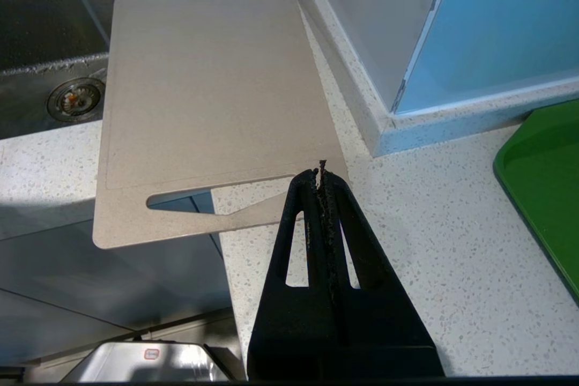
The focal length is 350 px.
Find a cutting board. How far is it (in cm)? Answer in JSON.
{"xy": [217, 122], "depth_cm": 37.7}
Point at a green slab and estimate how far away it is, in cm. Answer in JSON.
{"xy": [560, 160], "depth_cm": 35.9}
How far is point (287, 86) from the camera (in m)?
0.394
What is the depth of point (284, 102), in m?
0.384
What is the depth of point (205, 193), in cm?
34.4
